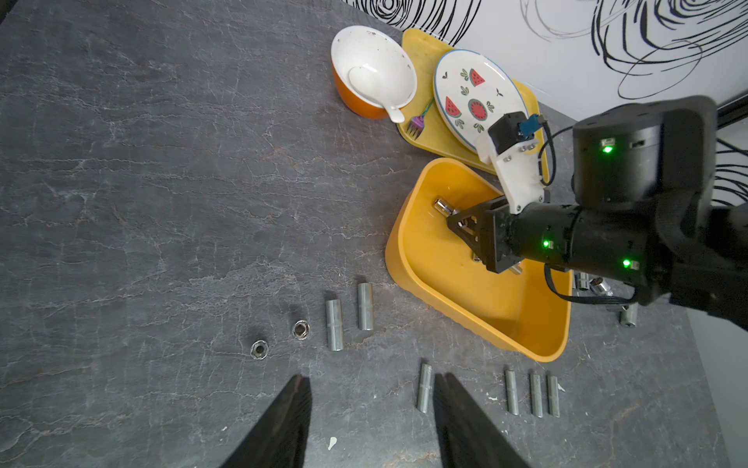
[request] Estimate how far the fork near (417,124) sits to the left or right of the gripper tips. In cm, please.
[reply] Something like 6.9 cm to the right.
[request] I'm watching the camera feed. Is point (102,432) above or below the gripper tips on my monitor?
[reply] Point (102,432) appears below the gripper tips in the picture.
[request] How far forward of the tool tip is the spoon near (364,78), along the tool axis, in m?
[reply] 0.367 m or so.
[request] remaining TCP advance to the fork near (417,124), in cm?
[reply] 36.5 cm or so.
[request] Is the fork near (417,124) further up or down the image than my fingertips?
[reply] The fork near (417,124) is further up in the image.
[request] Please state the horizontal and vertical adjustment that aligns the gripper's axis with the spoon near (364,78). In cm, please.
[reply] You'd move 0.9 cm to the left and 10.8 cm up.
